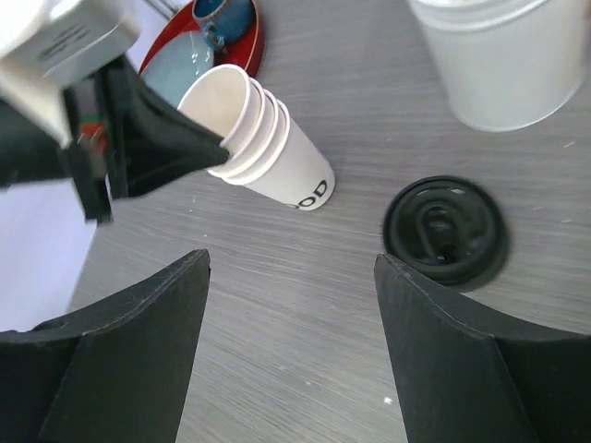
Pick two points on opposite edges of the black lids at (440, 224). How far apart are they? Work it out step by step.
Real size: about 9.1 cm
Edge pixels: (395, 197), (504, 263)
Size in the image = sqrt((504 - 395)^2 + (263 - 197)^2) = 127 px
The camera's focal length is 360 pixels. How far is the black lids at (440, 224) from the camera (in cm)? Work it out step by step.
Depth = focal length * real size / size in the image = 360 * 9.1 / 127 = 25.8 cm
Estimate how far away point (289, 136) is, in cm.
31.5
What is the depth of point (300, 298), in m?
0.39
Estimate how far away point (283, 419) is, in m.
0.36
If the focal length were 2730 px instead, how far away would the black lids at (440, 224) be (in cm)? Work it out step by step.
Depth = focal length * real size / size in the image = 2730 * 9.1 / 127 = 195.6 cm
